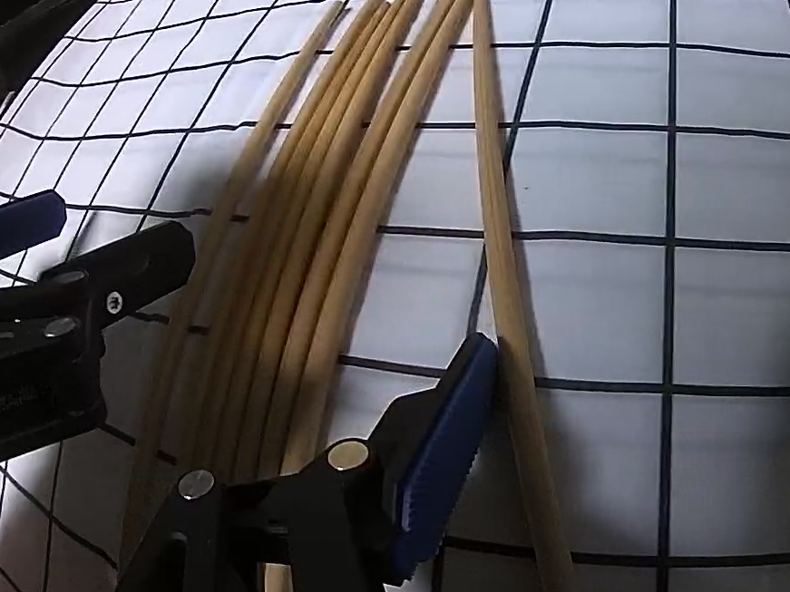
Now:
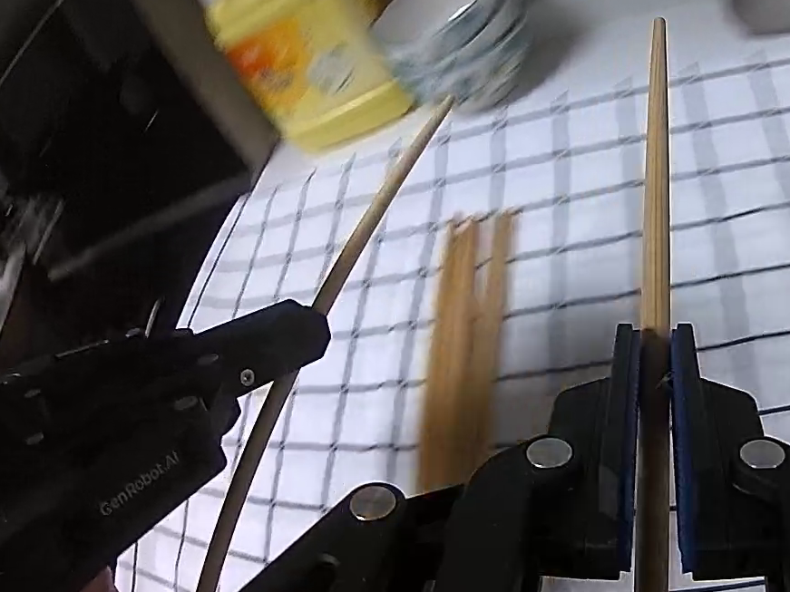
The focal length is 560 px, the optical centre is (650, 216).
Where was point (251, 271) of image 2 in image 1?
[107, 49]
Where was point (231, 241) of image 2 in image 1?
[102, 14]
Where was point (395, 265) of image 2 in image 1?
[277, 42]
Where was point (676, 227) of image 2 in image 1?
[732, 52]
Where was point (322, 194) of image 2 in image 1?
out of view
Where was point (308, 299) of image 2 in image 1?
[158, 79]
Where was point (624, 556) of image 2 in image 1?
on the gripper
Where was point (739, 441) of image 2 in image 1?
on the gripper
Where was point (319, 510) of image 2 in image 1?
hidden
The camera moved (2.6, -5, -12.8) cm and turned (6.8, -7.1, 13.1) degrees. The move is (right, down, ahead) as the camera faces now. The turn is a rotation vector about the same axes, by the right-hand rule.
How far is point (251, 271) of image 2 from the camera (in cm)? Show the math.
Match in image 1: (107, 49)
Lens distortion: too large to triangulate
Depth ≈ 37.5 cm
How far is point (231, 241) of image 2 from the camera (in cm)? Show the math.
Match in image 1: (102, 14)
Lens distortion: too large to triangulate
Depth ≈ 39.9 cm
